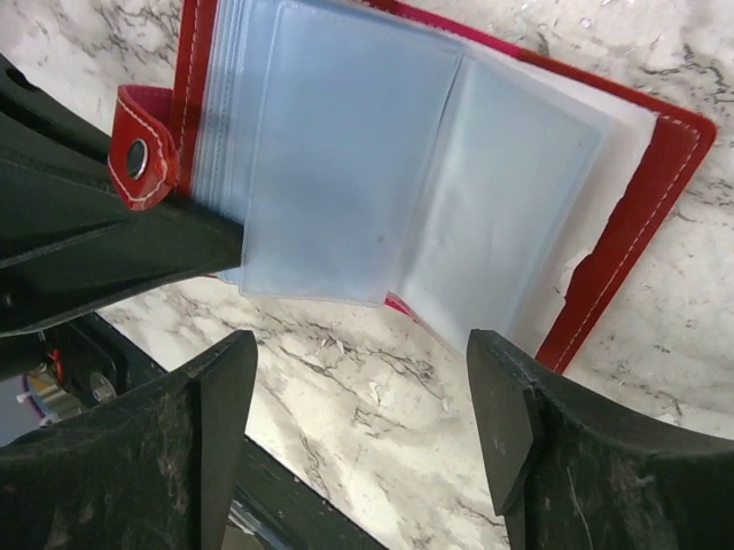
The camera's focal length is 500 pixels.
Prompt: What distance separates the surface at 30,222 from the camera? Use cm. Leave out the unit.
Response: 14.8

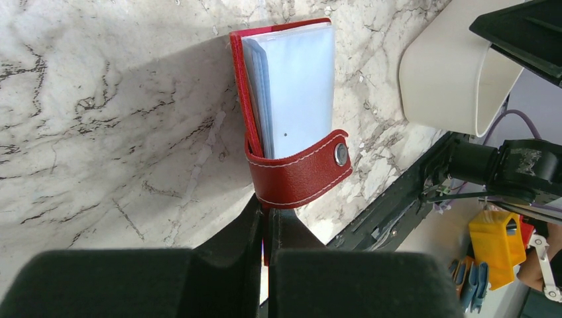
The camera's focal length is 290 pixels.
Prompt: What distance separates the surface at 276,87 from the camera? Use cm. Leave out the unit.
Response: 18.2

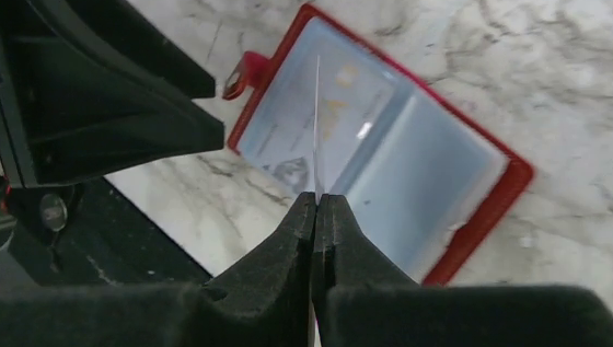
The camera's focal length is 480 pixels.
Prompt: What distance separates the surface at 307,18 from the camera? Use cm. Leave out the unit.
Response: 26.6

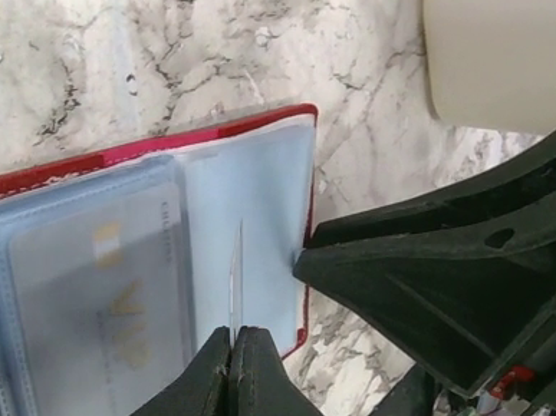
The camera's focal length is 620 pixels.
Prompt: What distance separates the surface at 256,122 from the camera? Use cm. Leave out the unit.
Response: 21.8

